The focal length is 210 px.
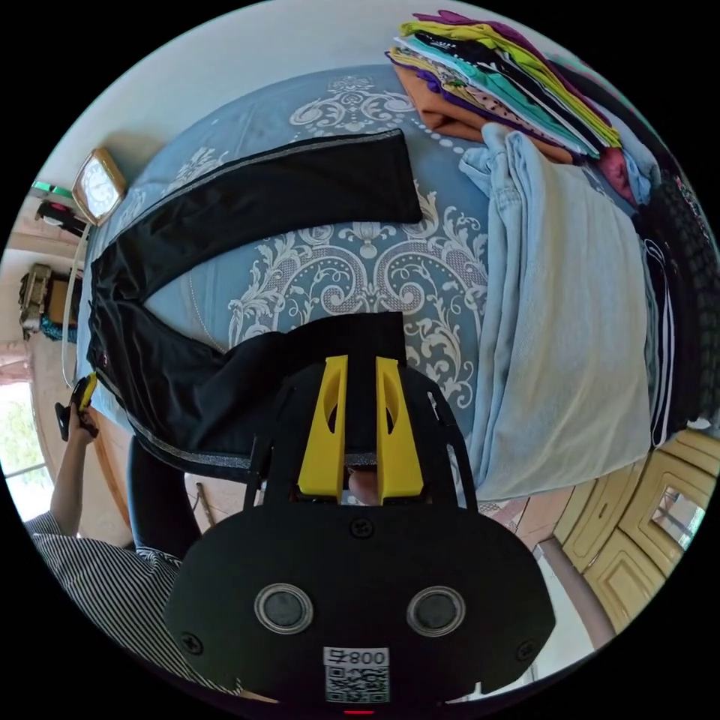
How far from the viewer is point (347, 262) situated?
202 millimetres

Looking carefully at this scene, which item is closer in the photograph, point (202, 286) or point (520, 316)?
point (520, 316)

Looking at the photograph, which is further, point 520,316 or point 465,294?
point 465,294

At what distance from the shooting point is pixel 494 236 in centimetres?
14.9

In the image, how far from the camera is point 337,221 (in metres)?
0.20

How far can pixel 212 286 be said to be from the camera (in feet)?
0.74

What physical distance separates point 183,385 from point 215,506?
120.0cm

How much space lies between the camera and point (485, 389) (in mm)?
184

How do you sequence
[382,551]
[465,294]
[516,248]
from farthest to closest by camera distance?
[465,294]
[516,248]
[382,551]

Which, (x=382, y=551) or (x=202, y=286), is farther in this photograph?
(x=202, y=286)

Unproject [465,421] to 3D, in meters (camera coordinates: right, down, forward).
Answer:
(0.102, 0.054, 0.195)

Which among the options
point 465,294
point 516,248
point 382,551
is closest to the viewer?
point 382,551

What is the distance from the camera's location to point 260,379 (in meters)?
0.20

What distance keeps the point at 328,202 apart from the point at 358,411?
23.1 cm

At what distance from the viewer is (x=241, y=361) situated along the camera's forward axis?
0.649ft

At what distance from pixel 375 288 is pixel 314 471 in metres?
0.18

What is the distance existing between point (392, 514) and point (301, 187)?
31.2 centimetres

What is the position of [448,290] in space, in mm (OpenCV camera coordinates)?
(83, -76, 191)

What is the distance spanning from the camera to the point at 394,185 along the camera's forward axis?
7.20 inches

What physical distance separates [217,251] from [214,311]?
8.4 cm

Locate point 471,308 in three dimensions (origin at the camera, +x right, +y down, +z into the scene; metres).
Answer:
(0.106, -0.059, 0.190)

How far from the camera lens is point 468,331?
0.628ft

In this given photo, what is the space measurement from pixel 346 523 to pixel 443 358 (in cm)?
17.7
